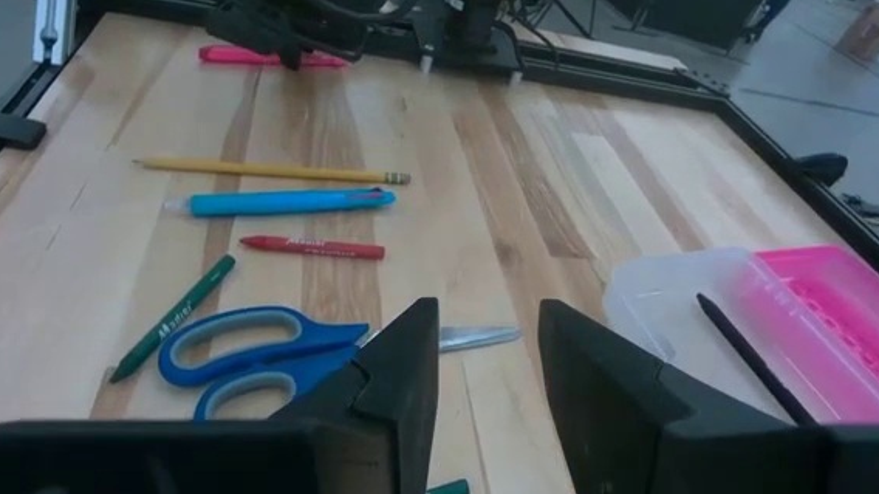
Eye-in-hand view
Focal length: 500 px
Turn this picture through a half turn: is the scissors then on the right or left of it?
right

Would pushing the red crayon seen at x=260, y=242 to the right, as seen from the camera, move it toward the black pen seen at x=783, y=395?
yes

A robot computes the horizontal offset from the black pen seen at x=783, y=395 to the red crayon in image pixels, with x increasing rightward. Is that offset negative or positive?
negative

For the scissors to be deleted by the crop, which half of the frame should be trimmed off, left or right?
left

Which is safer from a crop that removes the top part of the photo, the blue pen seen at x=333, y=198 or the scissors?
the scissors

